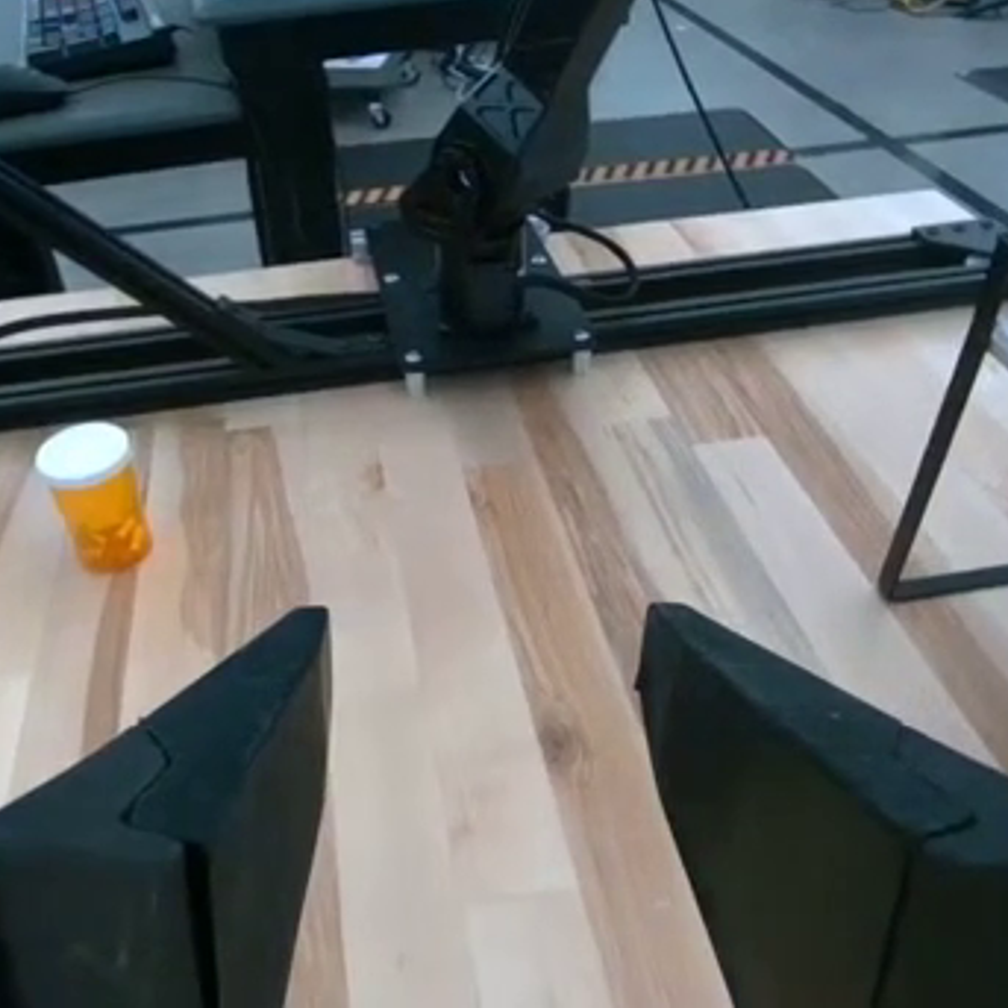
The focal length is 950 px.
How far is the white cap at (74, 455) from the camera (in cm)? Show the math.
Actual span ≈ 4.7 cm
Opposite edges: (36, 455), (130, 455)
Span in pixels = 130 − 36 = 94 px
Distance from the camera = focal length × actual span ÷ span in pixels = 950 × 4.7 ÷ 94 = 47.5 cm
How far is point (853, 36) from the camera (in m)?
3.890
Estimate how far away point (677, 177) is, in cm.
290.6
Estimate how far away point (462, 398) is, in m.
0.595
